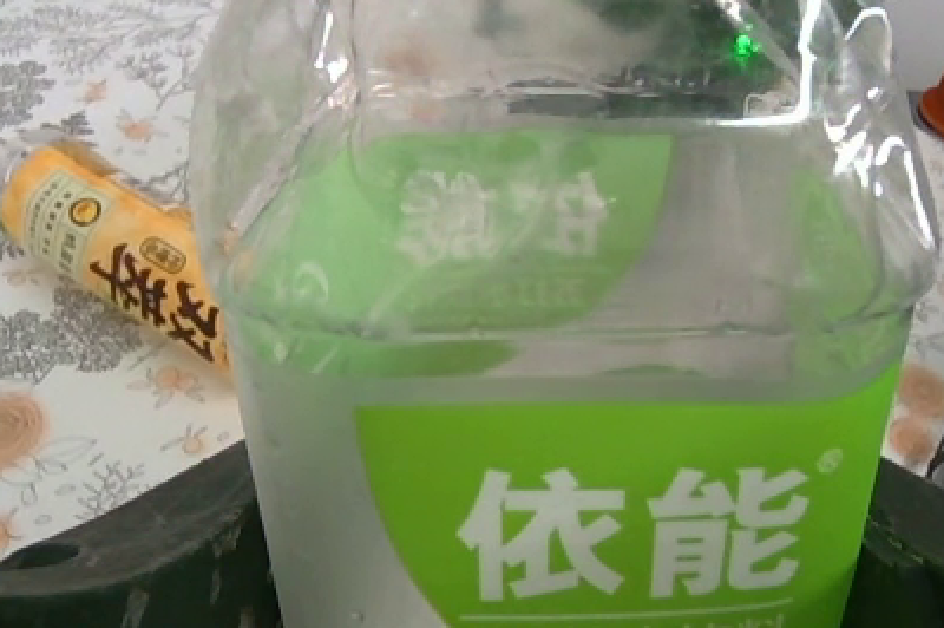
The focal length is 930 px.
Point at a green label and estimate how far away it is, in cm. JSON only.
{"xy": [645, 560], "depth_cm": 7.2}
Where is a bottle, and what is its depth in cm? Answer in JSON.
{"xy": [562, 206], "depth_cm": 6.5}
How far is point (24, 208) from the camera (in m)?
0.453
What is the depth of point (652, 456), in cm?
6.8
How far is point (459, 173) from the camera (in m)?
0.065
